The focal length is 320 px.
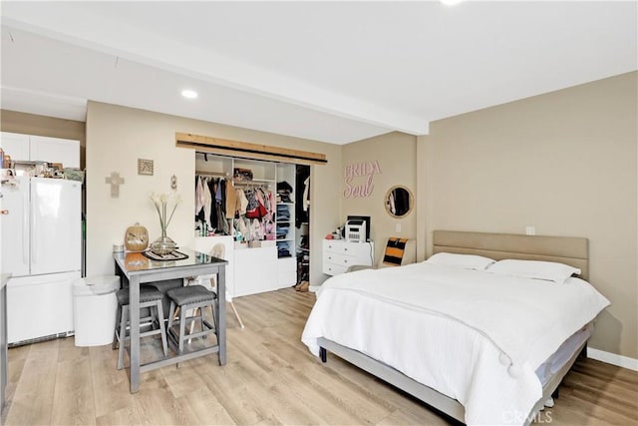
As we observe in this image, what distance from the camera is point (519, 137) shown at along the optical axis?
3328mm

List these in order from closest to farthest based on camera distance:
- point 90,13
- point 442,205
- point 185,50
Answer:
point 90,13 → point 185,50 → point 442,205

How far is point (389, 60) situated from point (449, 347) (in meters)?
2.06

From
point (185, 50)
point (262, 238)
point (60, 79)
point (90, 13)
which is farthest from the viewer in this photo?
point (262, 238)

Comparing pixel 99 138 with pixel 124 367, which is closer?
pixel 124 367

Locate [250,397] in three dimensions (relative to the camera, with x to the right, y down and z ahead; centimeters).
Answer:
(-47, 128, 223)

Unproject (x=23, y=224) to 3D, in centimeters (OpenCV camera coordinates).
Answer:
(-274, 11, 298)

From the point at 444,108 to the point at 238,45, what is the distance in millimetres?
2368

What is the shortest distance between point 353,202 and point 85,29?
13.3 ft

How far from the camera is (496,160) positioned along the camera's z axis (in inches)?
138

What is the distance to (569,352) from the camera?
228 cm

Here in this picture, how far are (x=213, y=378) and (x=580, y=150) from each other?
3727 millimetres

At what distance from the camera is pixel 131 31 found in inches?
80.3

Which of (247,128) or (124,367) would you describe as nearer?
(124,367)

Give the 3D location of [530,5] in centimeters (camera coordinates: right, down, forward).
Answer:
(121, -118, 183)

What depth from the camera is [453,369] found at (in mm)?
1767

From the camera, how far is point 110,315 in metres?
3.10

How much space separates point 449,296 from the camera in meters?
2.20

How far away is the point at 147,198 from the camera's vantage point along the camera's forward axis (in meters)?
3.67

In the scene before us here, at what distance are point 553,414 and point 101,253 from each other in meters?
4.11

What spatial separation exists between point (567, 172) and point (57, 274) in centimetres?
499

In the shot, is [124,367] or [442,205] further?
[442,205]

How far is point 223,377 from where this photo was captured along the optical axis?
249 centimetres
